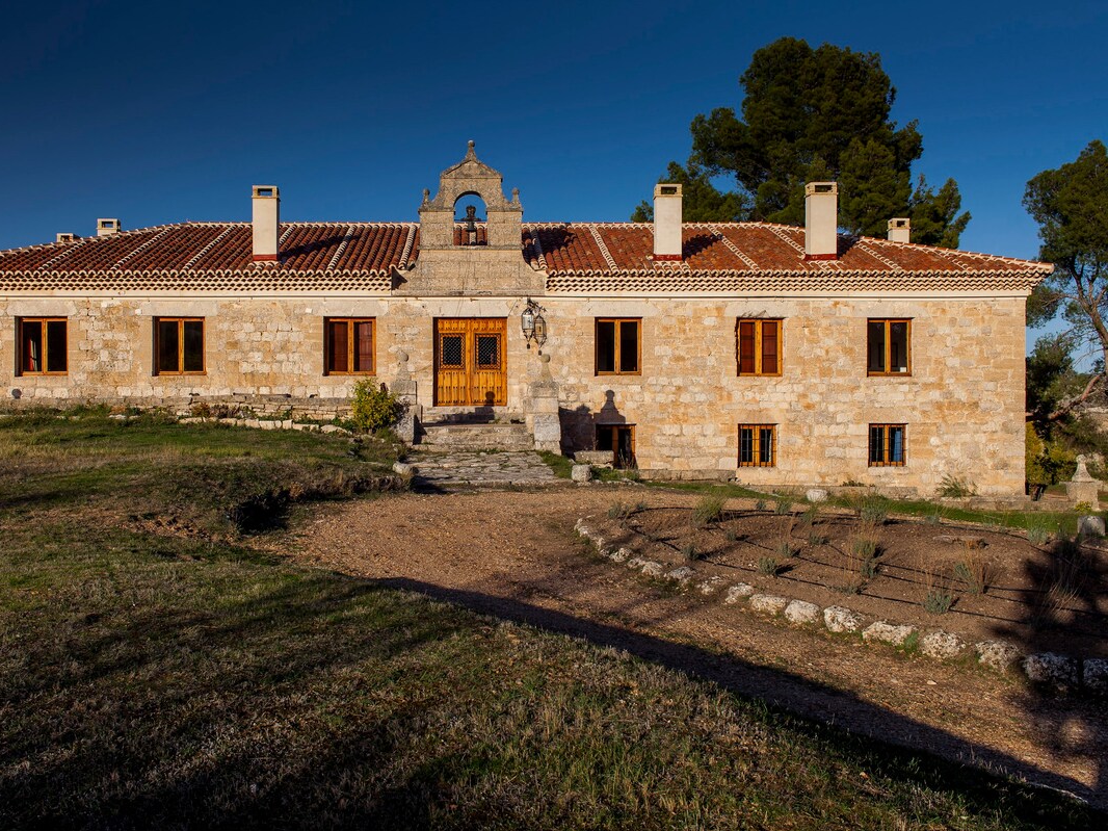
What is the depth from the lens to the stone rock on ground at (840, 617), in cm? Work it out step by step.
Edges: (823, 619), (862, 619)
Real size across the view ≈ 30.9 cm
Apparent size = 862 - 823 = 39 px
Focal length ≈ 830 px
Depth = focal length × real size / apparent size = 830 × 30.9 / 39 = 657.6 cm
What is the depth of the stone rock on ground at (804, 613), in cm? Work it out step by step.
Edges: (783, 612), (820, 612)
Real size across the view ≈ 29.6 cm
Apparent size = 820 - 783 = 37 px
Depth = focal length × real size / apparent size = 830 × 29.6 / 37 = 664.0 cm
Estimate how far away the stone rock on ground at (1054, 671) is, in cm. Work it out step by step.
Edges: (1022, 663), (1078, 674)
Real size across the view ≈ 38.2 cm
Apparent size = √((1078 - 1022)² + (674 - 663)²) = 57 px
Depth = focal length × real size / apparent size = 830 × 38.2 / 57 = 556.2 cm
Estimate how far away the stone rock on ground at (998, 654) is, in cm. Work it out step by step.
Edges: (974, 645), (1018, 661)
Real size across the view ≈ 31.9 cm
Apparent size = √((1018 - 974)² + (661 - 645)²) = 47 px
Depth = focal length × real size / apparent size = 830 × 31.9 / 47 = 563.3 cm
